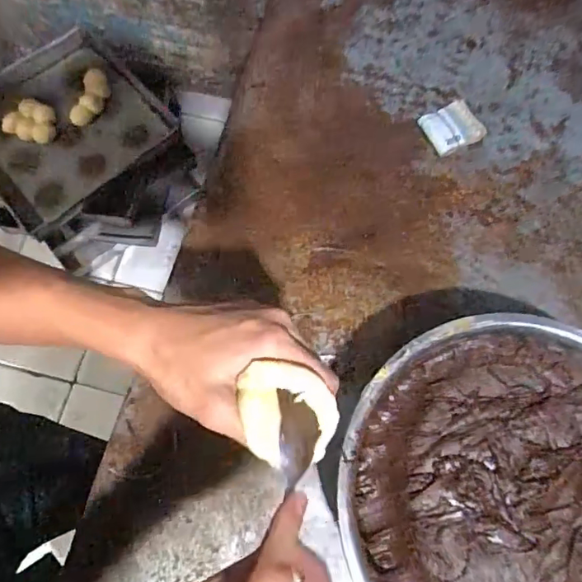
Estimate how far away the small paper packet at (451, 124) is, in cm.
73.8
